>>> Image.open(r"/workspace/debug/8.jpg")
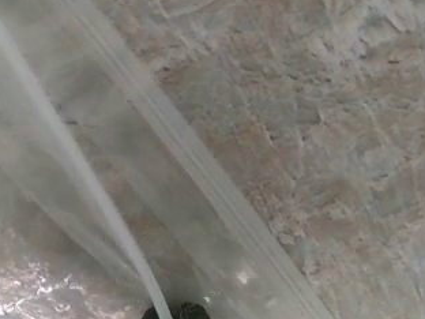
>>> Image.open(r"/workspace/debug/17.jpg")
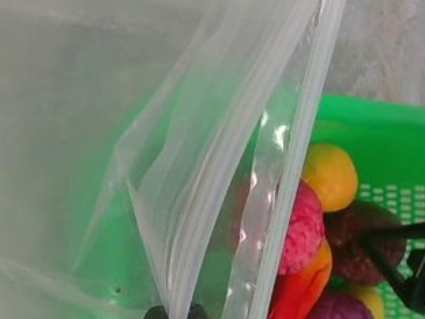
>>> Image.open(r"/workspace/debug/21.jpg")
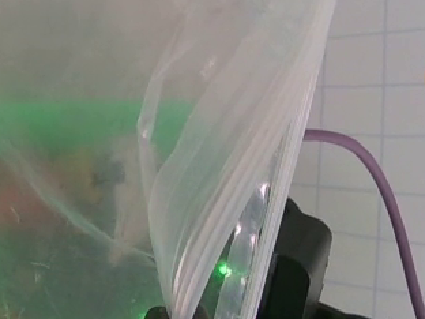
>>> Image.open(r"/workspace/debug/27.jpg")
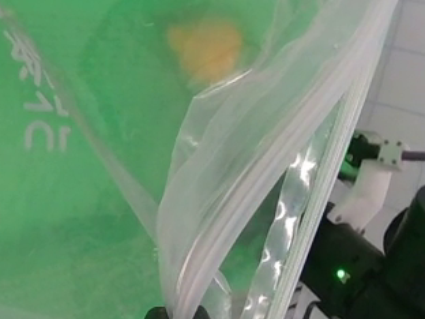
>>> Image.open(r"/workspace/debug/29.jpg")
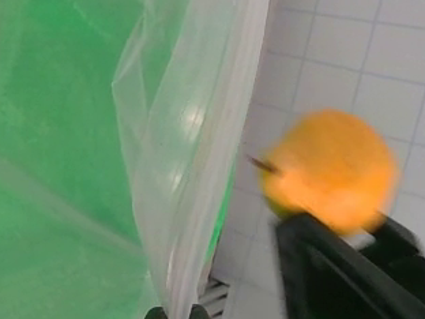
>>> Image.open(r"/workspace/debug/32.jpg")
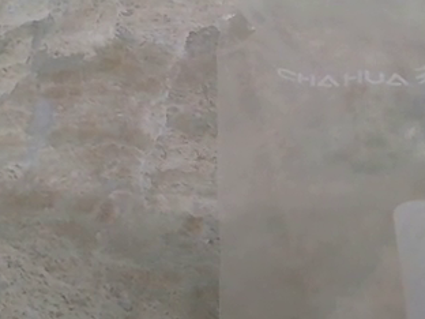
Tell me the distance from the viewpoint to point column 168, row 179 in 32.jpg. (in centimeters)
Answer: ~21.1 cm
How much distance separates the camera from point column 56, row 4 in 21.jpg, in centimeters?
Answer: ~32.4 cm
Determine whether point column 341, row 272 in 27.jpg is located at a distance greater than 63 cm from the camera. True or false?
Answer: False
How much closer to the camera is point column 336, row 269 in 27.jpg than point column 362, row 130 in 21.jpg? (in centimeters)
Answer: 38.8 cm
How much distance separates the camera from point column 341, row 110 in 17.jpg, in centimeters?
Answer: ~35.6 cm
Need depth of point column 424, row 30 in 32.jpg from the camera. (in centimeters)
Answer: ~25.7 cm
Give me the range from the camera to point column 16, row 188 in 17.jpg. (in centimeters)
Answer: ~29.4 cm
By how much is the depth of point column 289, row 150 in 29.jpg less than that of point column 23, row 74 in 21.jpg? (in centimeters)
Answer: 8.8 cm
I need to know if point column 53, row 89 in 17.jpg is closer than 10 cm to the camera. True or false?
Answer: False
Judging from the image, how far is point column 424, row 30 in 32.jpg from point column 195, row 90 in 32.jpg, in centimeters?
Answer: ~11.3 cm
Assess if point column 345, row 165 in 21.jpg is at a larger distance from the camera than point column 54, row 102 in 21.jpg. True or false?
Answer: True
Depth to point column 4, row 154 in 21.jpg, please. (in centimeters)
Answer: ~29.8 cm
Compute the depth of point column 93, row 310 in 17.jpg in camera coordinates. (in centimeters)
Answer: ~33.2 cm
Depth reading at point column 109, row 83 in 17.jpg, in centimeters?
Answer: ~33.8 cm
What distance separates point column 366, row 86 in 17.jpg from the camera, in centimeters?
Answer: ~56.2 cm
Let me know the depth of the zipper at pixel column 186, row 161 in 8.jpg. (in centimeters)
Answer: ~8.5 cm
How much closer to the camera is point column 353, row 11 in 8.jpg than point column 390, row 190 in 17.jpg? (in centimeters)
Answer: 42.3 cm
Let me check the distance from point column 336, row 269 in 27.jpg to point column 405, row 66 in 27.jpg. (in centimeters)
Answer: ~45.7 cm
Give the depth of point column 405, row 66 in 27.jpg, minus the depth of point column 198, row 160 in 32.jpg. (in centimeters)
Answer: 53.4 cm
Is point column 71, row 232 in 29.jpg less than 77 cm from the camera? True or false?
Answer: True
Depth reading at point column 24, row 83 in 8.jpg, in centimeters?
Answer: ~7.9 cm
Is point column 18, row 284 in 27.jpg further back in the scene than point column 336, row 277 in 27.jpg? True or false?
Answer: False
